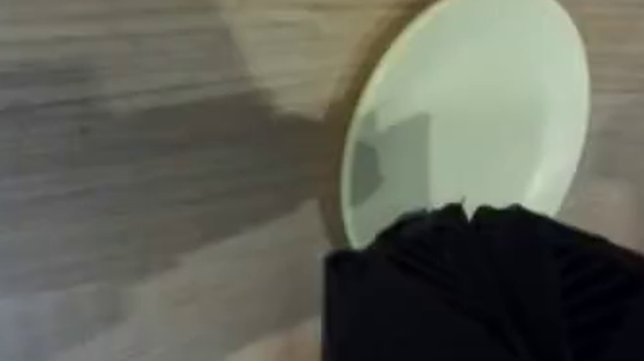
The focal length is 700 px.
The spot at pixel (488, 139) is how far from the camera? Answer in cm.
Estimated at 25.1 cm.

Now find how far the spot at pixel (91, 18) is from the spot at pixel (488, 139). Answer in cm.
They're about 14.6 cm apart.

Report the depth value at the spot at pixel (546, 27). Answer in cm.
Its depth is about 24.3 cm.

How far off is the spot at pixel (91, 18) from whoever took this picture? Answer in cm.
16.1 cm from the camera.

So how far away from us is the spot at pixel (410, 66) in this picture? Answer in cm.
Its depth is about 21.7 cm.

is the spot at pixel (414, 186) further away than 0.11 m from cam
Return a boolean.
True

